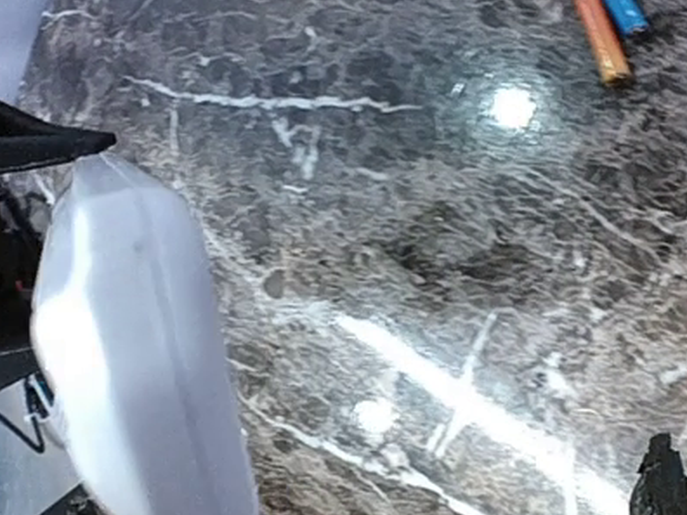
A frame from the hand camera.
Gripper should approach the blue battery near (627, 14). Up or down in the image?
up

Does a move to the right take the gripper toward the orange battery near (615, 71)? (Y/N)
Y

If the gripper moves 30 cm straight forward, do its fingertips overshoot the position level with the blue battery near (627, 14)? (Y/N)
Y

where is the orange battery near (615, 71) relative to the blue battery near (627, 14) in camera left/right, up/down, forward/back terms? In cm, please.
0.6 cm to the left / 2.2 cm down / 0.2 cm forward

